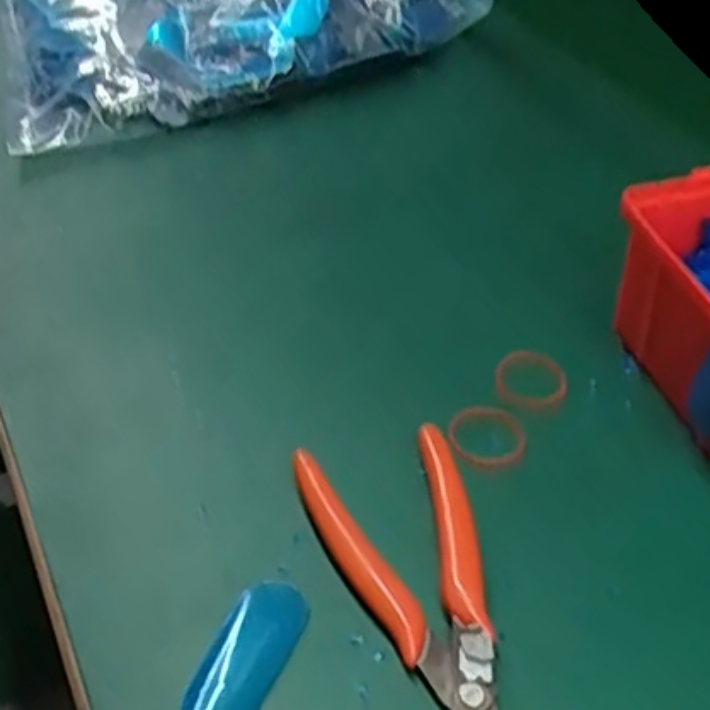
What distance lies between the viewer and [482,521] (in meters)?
0.343

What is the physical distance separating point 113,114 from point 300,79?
112 mm

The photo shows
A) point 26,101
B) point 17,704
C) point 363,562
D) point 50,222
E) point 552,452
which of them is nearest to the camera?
point 363,562

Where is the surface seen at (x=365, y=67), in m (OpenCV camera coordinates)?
(0.006, -0.173, 0.585)

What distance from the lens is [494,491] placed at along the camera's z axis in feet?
1.168

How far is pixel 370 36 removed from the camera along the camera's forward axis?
0.588 m

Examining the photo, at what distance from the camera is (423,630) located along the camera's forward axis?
1.024 feet

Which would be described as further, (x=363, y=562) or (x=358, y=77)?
(x=358, y=77)

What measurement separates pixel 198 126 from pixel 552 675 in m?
0.379

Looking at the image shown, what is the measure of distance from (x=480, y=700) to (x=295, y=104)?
14.95 inches

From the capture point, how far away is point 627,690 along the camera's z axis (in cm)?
30.8

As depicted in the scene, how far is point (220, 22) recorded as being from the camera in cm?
57.2

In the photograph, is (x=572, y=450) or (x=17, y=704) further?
(x=17, y=704)

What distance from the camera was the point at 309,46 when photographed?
22.64 inches

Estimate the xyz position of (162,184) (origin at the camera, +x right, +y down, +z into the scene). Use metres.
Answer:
(-0.109, -0.096, 0.543)

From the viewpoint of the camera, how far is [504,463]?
0.368 m

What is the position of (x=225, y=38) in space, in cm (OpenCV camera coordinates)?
(-7.7, -18.9, 57.5)

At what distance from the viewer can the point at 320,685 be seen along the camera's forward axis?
30.3cm

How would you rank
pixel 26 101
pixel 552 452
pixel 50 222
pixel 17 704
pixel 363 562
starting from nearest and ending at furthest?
pixel 363 562, pixel 552 452, pixel 50 222, pixel 26 101, pixel 17 704

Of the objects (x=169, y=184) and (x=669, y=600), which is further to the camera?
(x=169, y=184)

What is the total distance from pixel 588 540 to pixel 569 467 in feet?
0.111

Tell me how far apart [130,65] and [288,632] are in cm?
37.1

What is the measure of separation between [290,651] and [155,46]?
1.333 feet
